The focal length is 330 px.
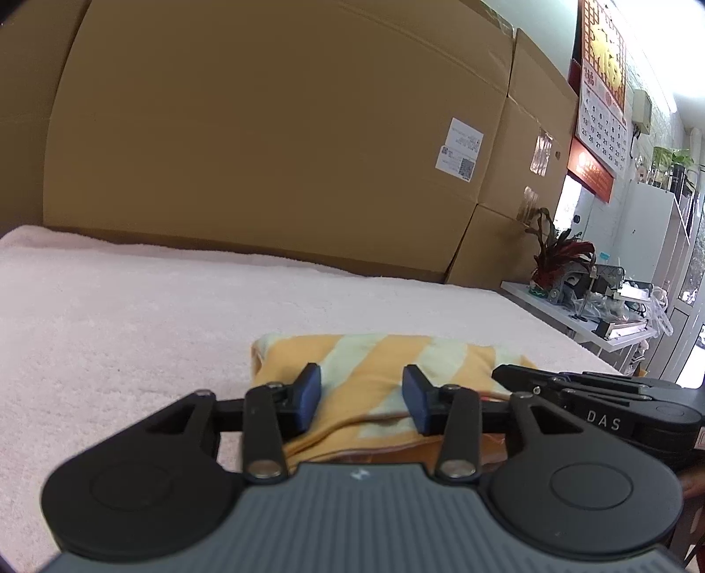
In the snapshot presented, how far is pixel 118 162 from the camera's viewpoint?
0.959 feet

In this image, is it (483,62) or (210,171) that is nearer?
(210,171)

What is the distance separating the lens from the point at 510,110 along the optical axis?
1.604 feet

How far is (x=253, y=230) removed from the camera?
1.363ft

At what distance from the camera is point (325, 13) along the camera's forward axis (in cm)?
30.7

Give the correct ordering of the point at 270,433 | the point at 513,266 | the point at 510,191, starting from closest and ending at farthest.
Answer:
the point at 270,433
the point at 510,191
the point at 513,266

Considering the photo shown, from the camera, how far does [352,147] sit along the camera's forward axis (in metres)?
0.413

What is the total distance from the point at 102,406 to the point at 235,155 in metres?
0.322

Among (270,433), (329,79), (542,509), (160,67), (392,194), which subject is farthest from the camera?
(392,194)

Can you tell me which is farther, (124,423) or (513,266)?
(513,266)

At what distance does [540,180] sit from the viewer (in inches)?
24.17

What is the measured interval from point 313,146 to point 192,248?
207 millimetres

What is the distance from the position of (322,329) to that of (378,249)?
0.243 metres

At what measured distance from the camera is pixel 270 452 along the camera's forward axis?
0.065 metres

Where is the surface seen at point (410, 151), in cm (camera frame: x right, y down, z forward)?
(7.0, -20.7, 44.8)

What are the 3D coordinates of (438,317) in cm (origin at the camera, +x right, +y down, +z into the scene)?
(9.3, 2.9, 39.8)

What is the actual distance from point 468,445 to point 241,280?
32.5 cm

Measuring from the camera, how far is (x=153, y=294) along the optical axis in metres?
0.264

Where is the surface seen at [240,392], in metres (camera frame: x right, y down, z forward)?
(-0.076, 0.062, 0.187)

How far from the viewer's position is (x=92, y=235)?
0.315 m

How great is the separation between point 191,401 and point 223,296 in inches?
9.27

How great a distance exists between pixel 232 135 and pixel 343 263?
24.7 centimetres

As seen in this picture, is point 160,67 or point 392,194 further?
point 392,194
